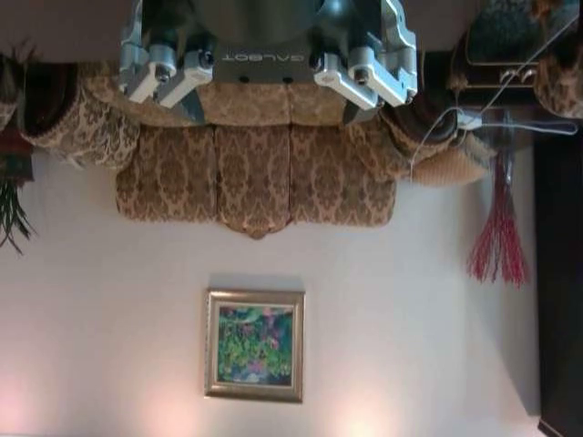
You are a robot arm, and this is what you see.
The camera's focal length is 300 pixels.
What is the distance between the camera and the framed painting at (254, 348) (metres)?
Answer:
I'd estimate 2.35 m.
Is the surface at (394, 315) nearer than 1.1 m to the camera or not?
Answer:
No
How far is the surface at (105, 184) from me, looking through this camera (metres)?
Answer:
The depth is 2.44 m.
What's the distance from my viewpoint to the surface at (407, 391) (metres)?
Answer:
Maybe 2.30 m.
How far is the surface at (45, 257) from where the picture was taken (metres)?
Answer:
2.45 m.
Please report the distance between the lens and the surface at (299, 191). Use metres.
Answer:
Its depth is about 2.07 m.
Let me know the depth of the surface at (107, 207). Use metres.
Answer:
2.43 m from the camera.
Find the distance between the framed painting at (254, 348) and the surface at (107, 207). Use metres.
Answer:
About 1.49 m apart.
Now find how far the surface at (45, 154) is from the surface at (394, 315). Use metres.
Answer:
About 3.06 m apart.
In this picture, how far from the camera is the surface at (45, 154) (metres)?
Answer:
I'd estimate 2.47 m.
